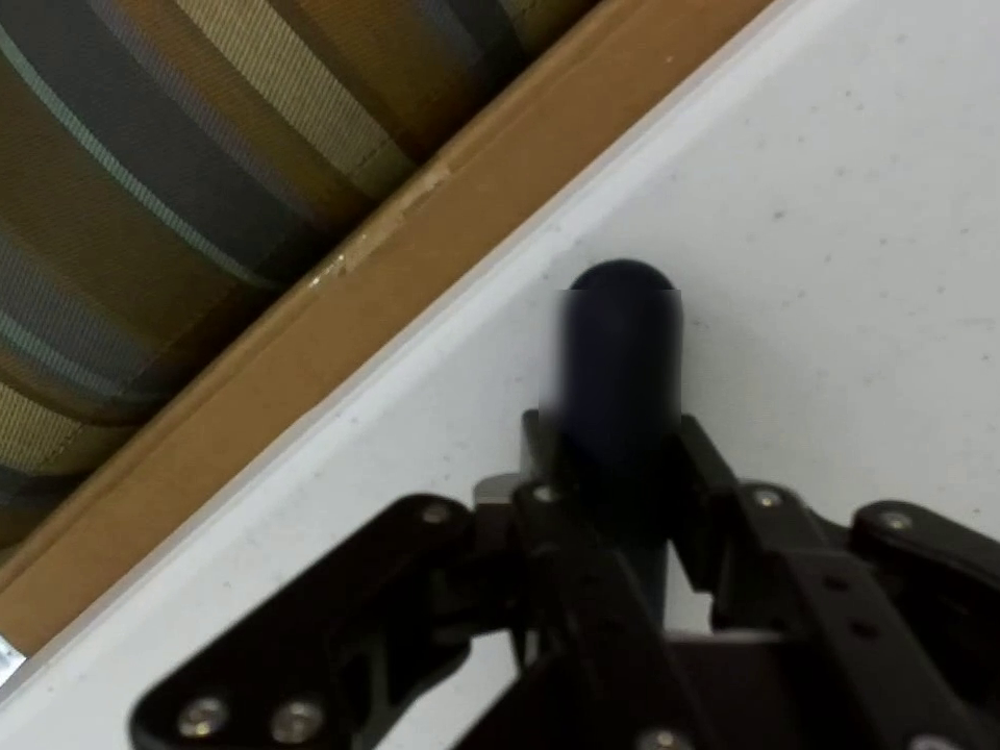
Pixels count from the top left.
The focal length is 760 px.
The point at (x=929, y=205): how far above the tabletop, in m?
0.000 metres
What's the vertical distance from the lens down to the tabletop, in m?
0.163 metres
